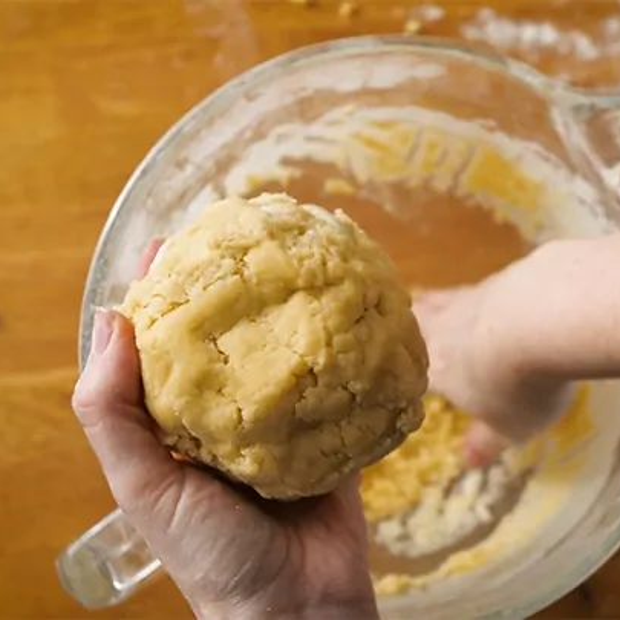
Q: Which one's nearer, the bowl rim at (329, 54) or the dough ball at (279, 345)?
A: The dough ball, I think.
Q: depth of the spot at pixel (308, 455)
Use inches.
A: The camera is 23.3 inches from the spot at pixel (308, 455).
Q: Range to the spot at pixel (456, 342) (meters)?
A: 0.771 meters.
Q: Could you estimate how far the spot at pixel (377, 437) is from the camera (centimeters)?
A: 60.4 centimeters or so.
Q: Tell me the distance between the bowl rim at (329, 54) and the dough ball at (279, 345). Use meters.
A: That's roughly 0.235 meters.
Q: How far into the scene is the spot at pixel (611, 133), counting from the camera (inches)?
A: I'd say 30.6 inches.
